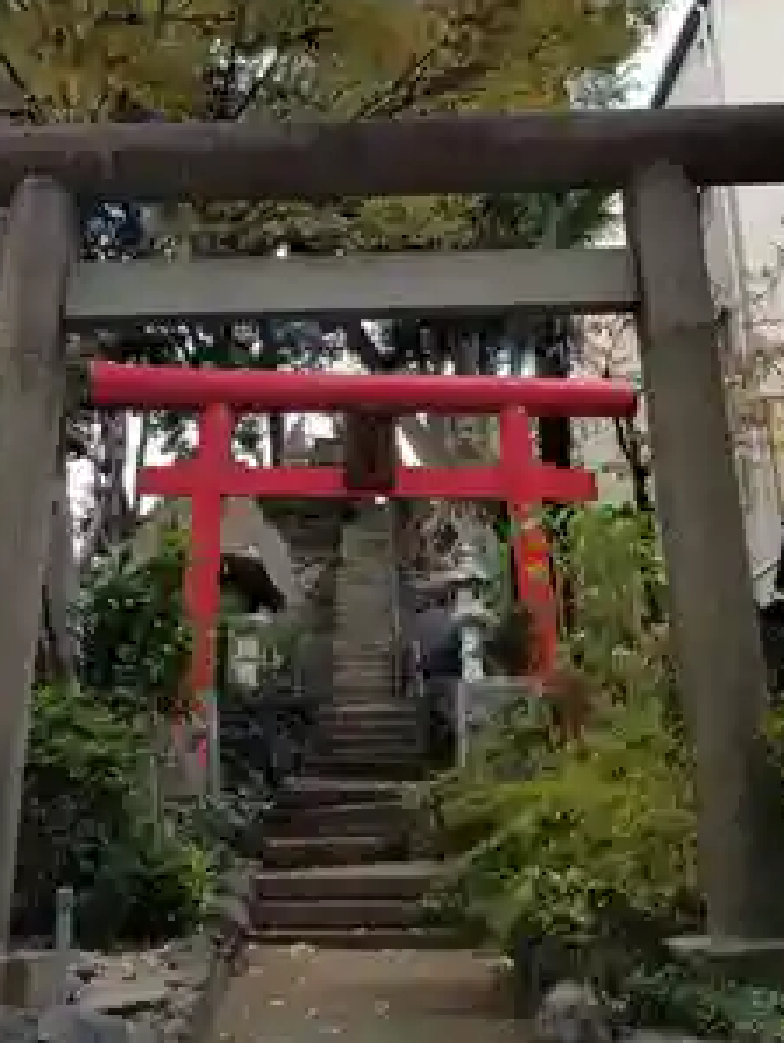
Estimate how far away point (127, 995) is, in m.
7.025
